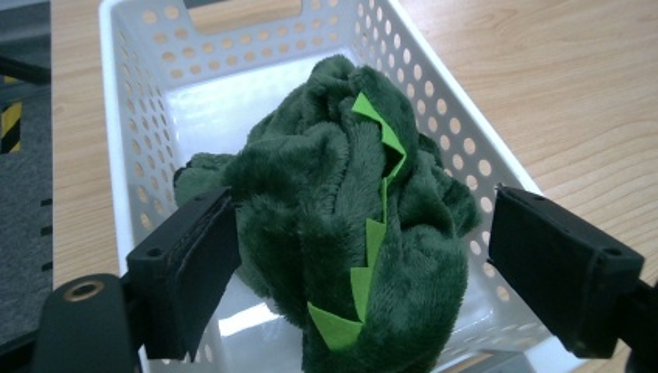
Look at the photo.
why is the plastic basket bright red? it isn't red, the basket is white.
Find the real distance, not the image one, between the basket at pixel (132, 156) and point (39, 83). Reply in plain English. Just about 47.2 in.
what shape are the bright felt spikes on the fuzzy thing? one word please triangular
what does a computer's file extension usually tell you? the type of file
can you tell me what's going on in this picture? a robot gripper is positioned over a white plastic basket holding a crumpled, fuzzy dark green item with bright green felt spikes, on a wood-grain surface.
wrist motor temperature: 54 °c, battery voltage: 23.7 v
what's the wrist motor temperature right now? the wrist motor is at 54 °c.
